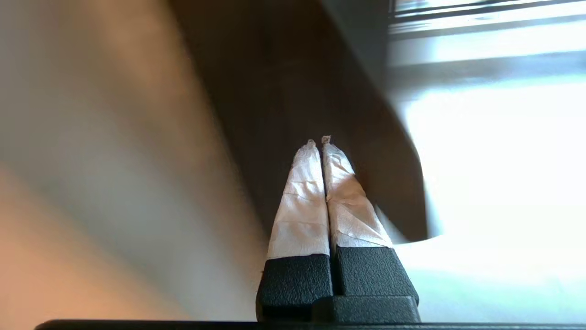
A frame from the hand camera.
- Give me the range from the camera to the point at (x=565, y=232).
(A) 0.566 meters (B) 1.053 meters
- B
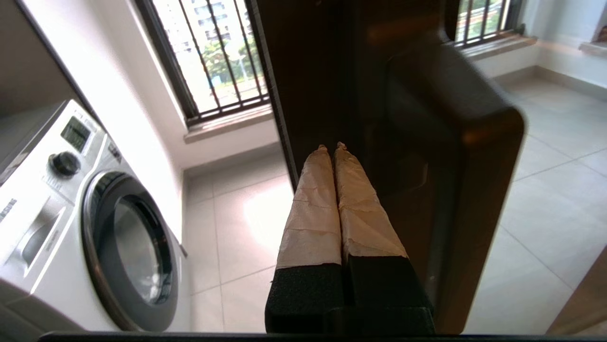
- Give me the range from the camera to the point at (x=227, y=289).
(A) 2.494 meters (B) 1.224 meters
- B
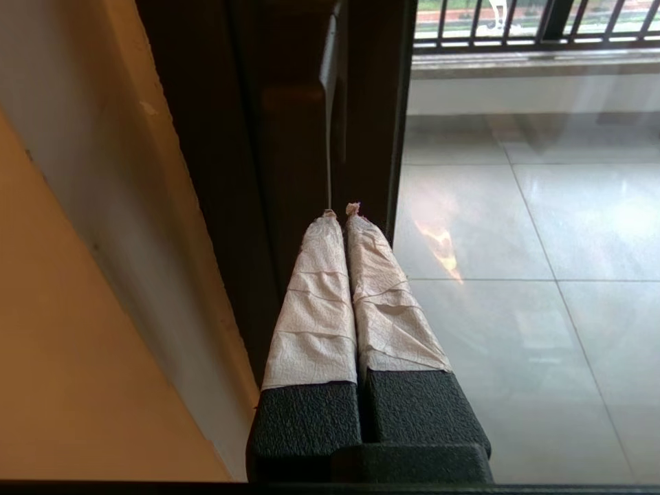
- Give me the range from the camera to the point at (x=595, y=408).
(A) 1.149 meters (B) 0.816 meters (C) 0.579 meters (D) 1.618 meters
- A
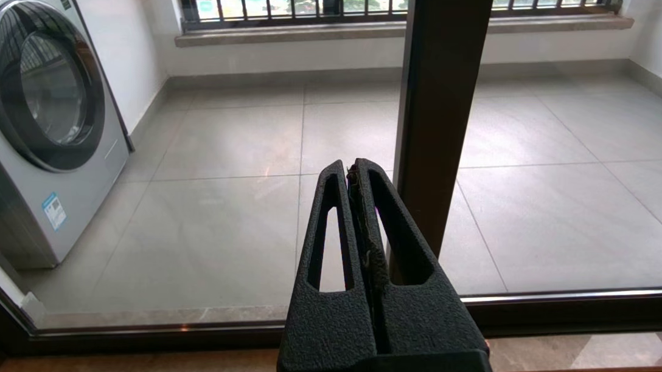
- Give me the range from the camera to the point at (x=590, y=106).
(A) 0.703 meters (B) 1.726 meters (C) 1.102 meters
- B
